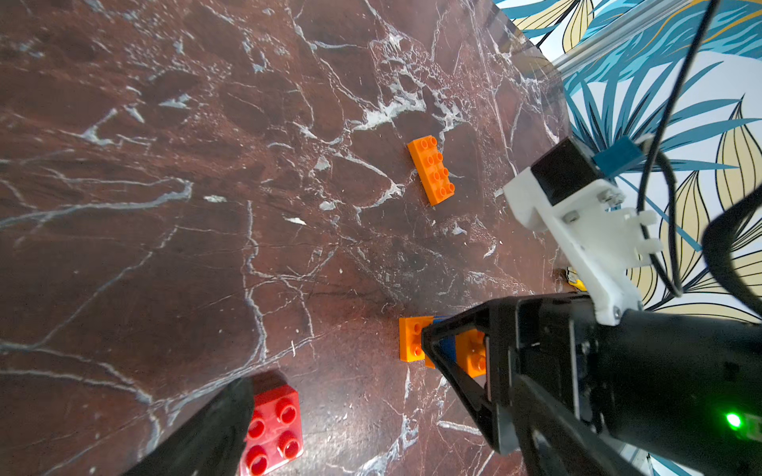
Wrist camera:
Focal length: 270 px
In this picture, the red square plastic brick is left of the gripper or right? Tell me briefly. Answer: Looks like left.
